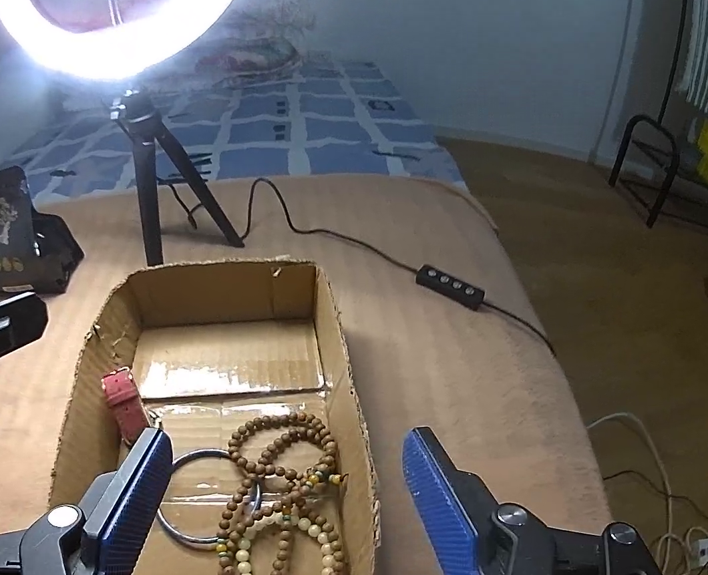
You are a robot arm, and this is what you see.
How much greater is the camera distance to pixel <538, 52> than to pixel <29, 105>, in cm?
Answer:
about 62.0 centimeters
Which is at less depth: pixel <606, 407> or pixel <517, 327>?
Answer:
pixel <517, 327>
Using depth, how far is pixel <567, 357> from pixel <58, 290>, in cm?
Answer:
about 91.5 centimeters
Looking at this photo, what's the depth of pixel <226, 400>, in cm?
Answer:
about 28.3 centimeters
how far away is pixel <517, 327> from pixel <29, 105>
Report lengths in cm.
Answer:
about 122.3 centimeters
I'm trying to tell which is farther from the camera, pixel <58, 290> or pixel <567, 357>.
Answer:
pixel <567, 357>
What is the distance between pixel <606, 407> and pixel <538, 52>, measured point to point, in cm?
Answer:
about 142.1 centimeters
